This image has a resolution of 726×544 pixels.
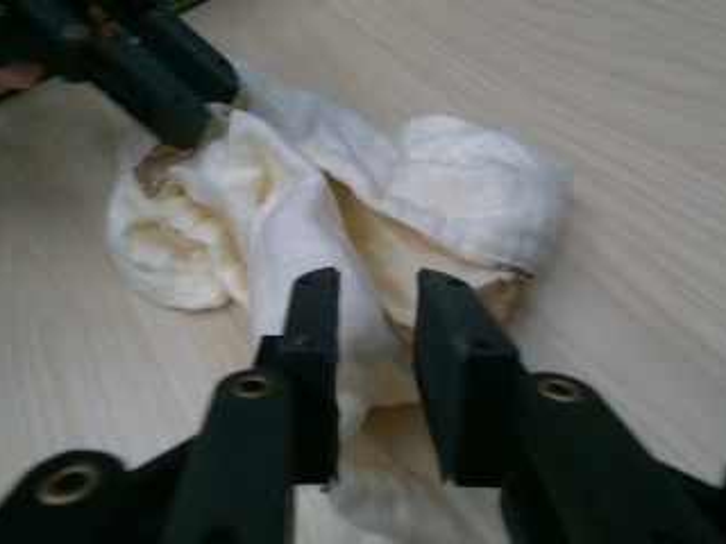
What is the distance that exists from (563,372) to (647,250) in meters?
0.059

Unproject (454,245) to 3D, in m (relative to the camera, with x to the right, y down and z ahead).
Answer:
(0.027, -0.008, 0.150)

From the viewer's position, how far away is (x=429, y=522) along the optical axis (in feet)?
0.467

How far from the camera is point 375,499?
0.424ft

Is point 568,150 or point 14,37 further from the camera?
point 568,150

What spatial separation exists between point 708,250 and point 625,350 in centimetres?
5.2

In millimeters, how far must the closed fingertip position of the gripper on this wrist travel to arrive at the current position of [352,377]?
18

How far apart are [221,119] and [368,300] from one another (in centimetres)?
10.6

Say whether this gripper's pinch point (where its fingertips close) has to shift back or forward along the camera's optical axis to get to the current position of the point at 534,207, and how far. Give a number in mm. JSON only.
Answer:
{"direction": "forward", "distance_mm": 40}

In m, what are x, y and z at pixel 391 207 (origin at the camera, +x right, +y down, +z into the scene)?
(0.009, -0.021, 0.159)

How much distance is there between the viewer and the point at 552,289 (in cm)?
17.9

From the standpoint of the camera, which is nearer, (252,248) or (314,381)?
(314,381)

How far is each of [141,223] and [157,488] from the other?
15.7 centimetres

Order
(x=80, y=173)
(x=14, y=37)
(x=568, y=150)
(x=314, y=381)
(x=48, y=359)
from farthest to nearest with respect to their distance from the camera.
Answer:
(x=80, y=173) → (x=568, y=150) → (x=48, y=359) → (x=14, y=37) → (x=314, y=381)

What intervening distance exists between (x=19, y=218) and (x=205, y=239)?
0.405 feet

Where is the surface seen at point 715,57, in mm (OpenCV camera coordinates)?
(159, -97, 234)

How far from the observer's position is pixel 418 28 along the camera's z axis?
0.277 metres

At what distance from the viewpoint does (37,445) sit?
16.9cm

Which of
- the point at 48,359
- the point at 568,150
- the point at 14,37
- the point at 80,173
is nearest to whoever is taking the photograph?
the point at 14,37

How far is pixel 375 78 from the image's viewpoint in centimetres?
25.8

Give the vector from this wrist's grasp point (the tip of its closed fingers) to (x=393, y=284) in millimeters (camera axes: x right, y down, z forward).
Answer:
(9, -2, 50)

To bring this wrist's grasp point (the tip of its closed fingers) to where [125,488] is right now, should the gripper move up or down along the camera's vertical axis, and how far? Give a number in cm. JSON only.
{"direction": "down", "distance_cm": 1.8}

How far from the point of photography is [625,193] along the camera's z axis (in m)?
0.198

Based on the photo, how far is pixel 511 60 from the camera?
0.826 ft

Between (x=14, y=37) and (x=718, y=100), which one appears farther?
(x=718, y=100)

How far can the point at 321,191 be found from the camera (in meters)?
0.158

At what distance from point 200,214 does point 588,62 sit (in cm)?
19.6
